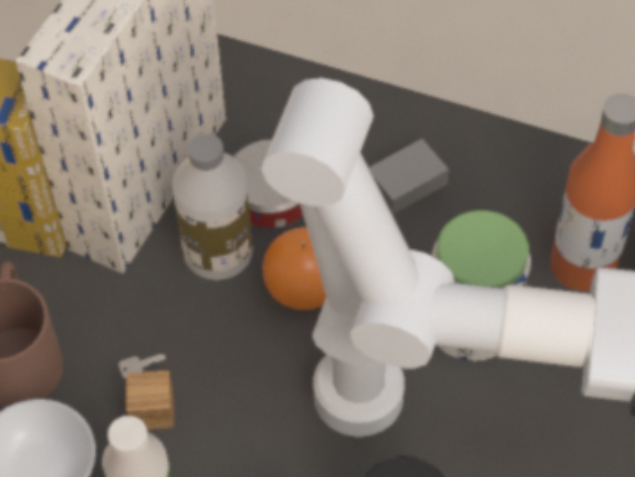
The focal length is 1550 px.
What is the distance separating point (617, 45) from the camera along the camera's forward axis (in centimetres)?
271.4

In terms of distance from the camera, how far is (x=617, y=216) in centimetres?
134.4

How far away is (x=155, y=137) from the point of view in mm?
1407

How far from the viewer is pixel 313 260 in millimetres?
1385

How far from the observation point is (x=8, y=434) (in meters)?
1.353

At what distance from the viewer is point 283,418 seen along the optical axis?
4.509 feet

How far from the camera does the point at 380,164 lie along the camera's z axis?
1493 millimetres

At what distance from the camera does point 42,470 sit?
1.344m

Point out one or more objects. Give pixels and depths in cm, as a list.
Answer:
- box [4,157]: 134.4 cm
